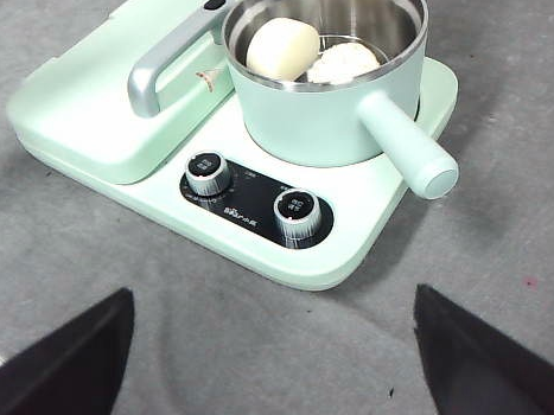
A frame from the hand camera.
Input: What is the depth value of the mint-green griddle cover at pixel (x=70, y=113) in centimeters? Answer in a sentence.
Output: The depth of the mint-green griddle cover is 46.5 centimetres.
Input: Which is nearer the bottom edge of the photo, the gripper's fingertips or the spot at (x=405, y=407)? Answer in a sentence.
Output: The spot at (x=405, y=407) is nearer the bottom of the photo than the gripper's fingertips.
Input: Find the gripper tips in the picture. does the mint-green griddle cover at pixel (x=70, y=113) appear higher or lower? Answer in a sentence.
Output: In the picture, the mint-green griddle cover at pixel (x=70, y=113) appears higher than the gripper tips.
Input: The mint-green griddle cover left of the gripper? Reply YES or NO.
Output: YES
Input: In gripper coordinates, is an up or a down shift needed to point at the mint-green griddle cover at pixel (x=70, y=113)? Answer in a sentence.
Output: In the tool frame, pointing straight at the mint-green griddle cover at pixel (x=70, y=113) requires the gripper to move down.
